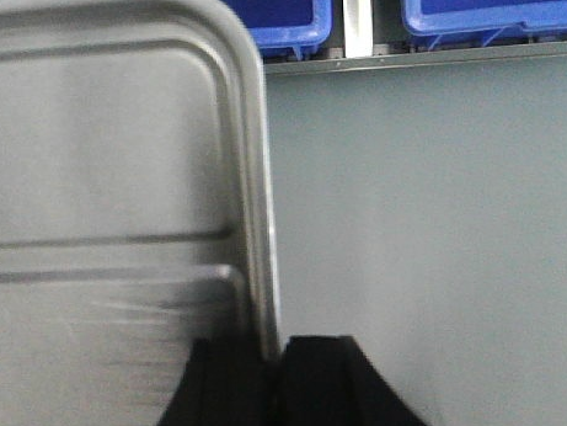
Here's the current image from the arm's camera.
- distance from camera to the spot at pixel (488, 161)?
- 36.4 inches
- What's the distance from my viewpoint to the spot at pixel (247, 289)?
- 5.0 inches
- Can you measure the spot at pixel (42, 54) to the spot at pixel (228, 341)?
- 2.7 inches
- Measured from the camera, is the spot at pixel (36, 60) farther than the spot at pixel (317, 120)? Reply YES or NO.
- NO
